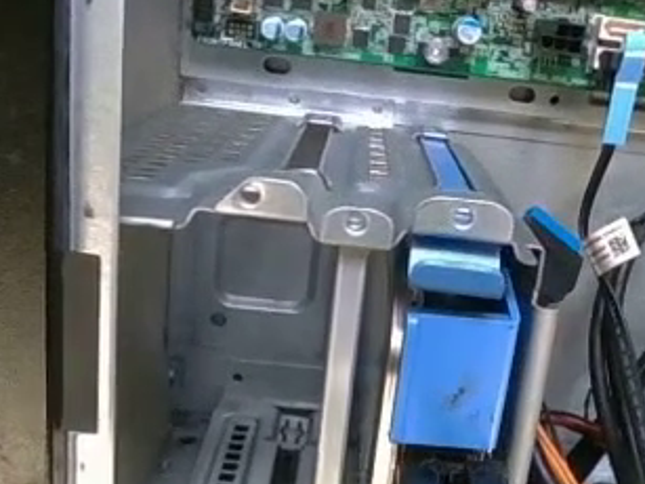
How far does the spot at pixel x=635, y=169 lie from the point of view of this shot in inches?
11.6 inches.
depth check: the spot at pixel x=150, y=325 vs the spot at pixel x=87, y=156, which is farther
The spot at pixel x=150, y=325.
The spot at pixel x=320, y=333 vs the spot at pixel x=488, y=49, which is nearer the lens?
The spot at pixel x=488, y=49.
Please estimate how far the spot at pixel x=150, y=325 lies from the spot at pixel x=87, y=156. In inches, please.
5.9 inches.
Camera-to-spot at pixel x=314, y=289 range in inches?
12.5 inches.
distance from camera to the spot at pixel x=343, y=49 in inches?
10.9 inches.
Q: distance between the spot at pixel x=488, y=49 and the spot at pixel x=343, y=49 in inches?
1.9 inches.
